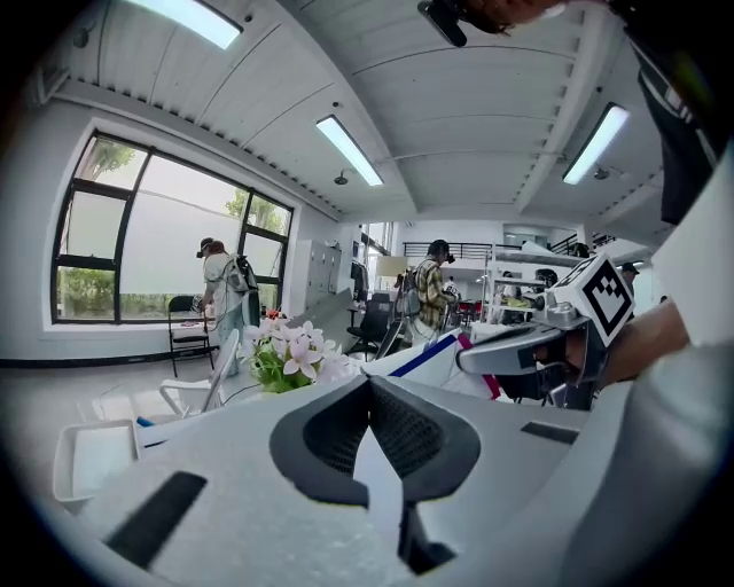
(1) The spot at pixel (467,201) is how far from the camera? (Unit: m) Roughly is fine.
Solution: 2.82 meters
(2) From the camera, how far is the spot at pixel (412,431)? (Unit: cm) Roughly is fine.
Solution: 6 centimeters
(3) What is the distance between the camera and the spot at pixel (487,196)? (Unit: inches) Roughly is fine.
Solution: 99 inches
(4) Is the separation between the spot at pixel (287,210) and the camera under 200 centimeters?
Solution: No
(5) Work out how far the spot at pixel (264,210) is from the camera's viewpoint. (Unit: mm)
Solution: 2693 millimeters
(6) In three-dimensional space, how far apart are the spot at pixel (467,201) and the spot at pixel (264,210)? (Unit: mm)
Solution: 3746 millimeters
